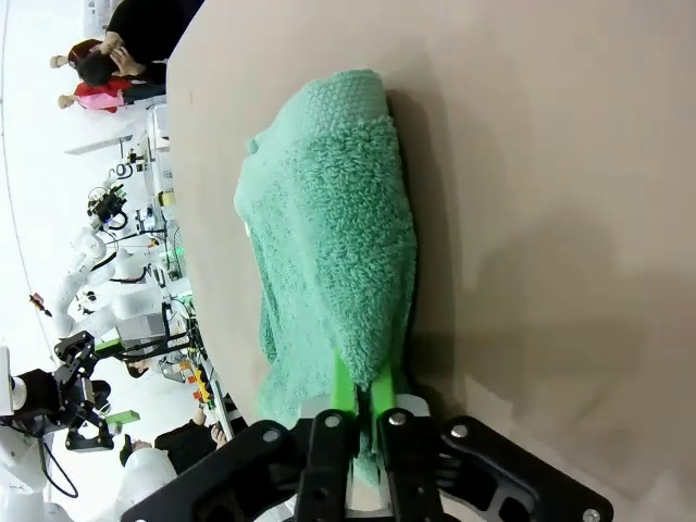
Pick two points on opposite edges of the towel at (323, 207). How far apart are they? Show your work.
Real size ≈ 9.4 cm
Edges: (307, 84), (343, 360)
Size in pixels = √((343 − 307)² + (360 − 84)²) = 278 px
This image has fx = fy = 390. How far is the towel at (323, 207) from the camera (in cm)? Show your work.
Depth = focal length × real size / size in pixels = 390 × 9.4 / 278 = 13.2 cm
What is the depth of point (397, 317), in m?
0.131
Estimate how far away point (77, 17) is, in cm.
325.3
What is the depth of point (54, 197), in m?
3.754
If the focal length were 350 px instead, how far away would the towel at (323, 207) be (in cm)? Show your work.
Depth = focal length × real size / size in pixels = 350 × 9.4 / 278 = 11.8 cm
